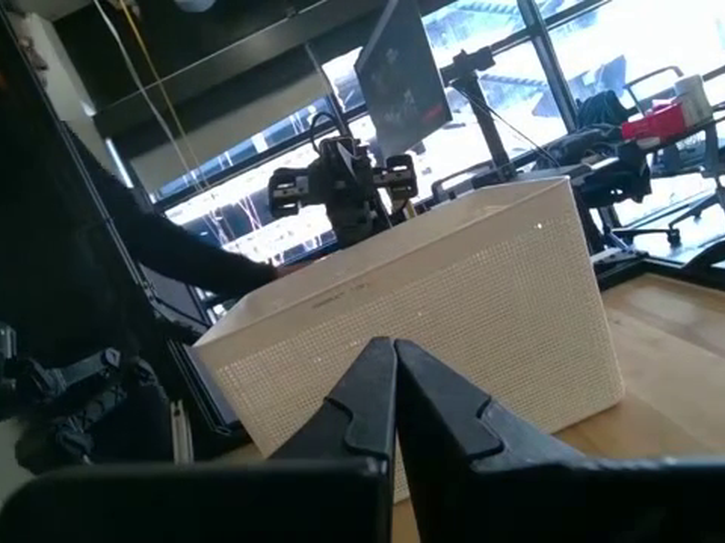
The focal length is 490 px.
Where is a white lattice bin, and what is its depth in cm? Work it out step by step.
Position in the image: (470, 284)
Opposite edges: (224, 389), (597, 289)
Apparent size = sqrt((597 - 224)**2 + (389 - 289)**2) = 386 px
True size ~ 32.9 cm
Distance = focal length * true size / apparent size = 490 * 32.9 / 386 = 41.8 cm
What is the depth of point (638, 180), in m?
2.44
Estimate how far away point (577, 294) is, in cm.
42.8
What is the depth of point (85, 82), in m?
3.75
